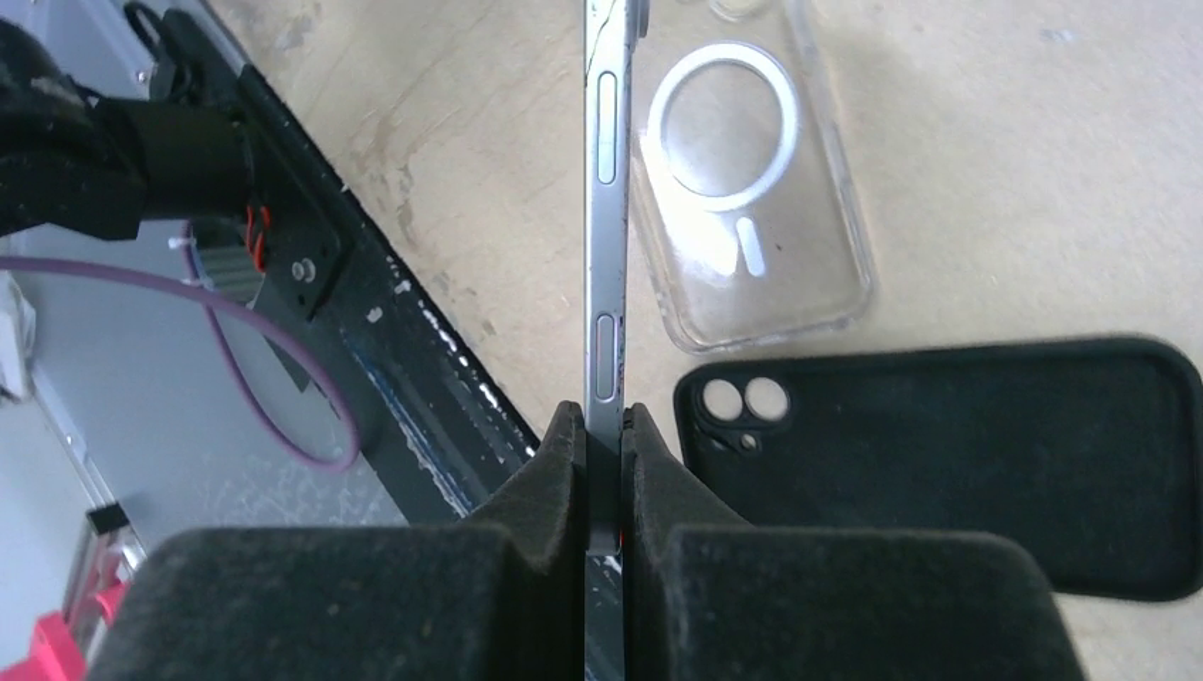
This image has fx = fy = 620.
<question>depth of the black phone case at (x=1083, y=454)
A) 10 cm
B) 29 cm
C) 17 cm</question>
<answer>C</answer>
